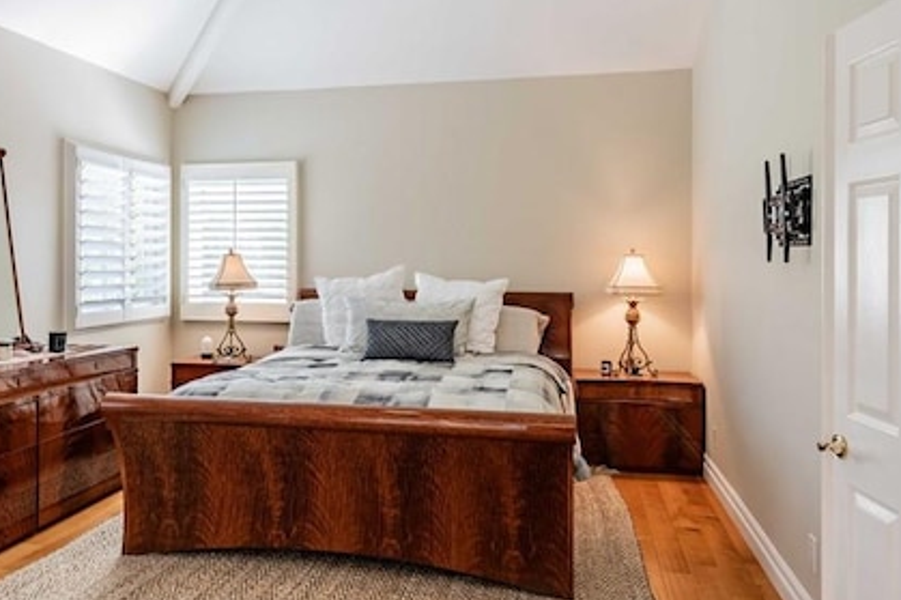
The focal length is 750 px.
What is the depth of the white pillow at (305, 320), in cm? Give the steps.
Endpoints: (305, 299), (305, 347)
Real size ≈ 32.8 cm
Size in the image = 347 - 299 = 48 px
Depth = focal length * real size / size in the image = 750 * 32.8 / 48 = 512.5 cm
